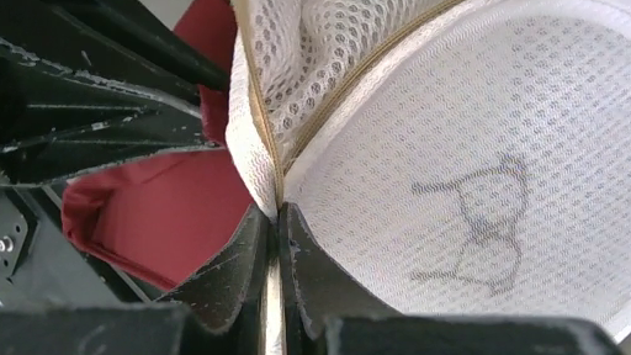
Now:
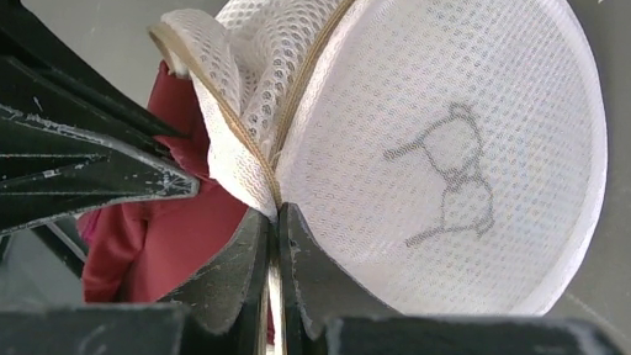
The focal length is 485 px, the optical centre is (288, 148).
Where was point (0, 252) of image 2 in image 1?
[25, 246]
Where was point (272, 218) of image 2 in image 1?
on the gripper
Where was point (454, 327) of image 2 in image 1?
on the gripper
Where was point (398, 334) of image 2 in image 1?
on the gripper
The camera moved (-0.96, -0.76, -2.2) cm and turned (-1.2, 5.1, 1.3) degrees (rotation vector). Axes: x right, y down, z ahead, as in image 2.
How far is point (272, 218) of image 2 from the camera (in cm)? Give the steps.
In image 1: it moves with the camera, so can't triangulate
Estimated depth ≈ 13.0 cm
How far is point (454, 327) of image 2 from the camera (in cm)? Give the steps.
In image 1: it moves with the camera, so can't triangulate
Estimated depth ≈ 3.4 cm
